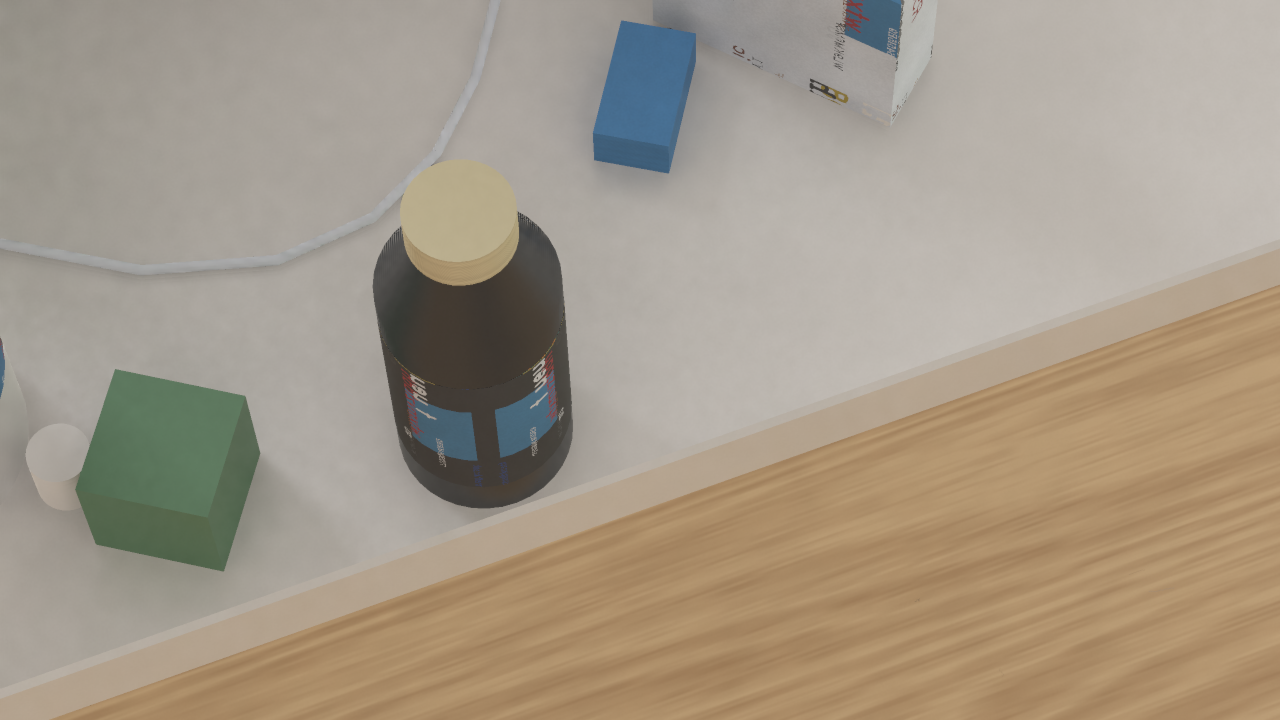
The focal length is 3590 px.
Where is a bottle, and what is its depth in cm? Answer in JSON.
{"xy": [474, 339], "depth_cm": 93.8}
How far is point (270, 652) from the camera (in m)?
1.802
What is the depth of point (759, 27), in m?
1.067
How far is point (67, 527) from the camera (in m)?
1.025
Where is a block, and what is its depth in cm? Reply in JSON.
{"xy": [644, 97], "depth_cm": 106.6}
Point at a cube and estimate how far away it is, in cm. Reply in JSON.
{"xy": [168, 470], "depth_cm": 99.0}
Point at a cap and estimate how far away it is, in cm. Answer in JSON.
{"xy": [57, 464], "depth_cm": 101.1}
